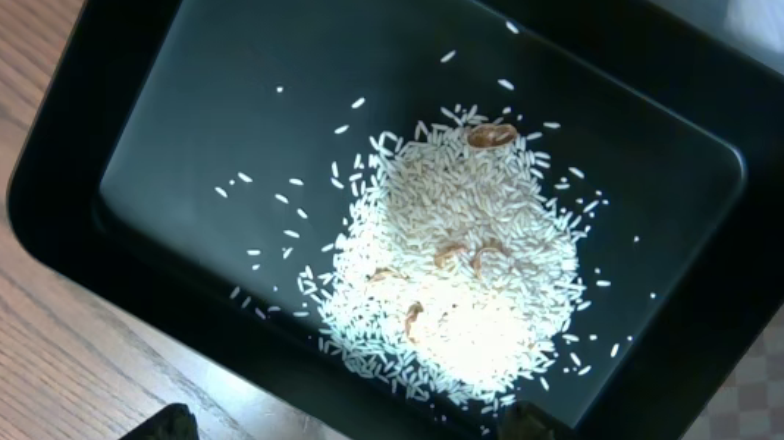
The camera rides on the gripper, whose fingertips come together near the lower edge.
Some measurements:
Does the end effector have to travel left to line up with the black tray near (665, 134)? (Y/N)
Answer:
N
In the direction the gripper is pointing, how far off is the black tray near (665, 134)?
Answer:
About 13.0 centimetres
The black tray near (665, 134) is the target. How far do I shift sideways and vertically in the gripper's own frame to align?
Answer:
13.5 centimetres right, 3.2 centimetres up
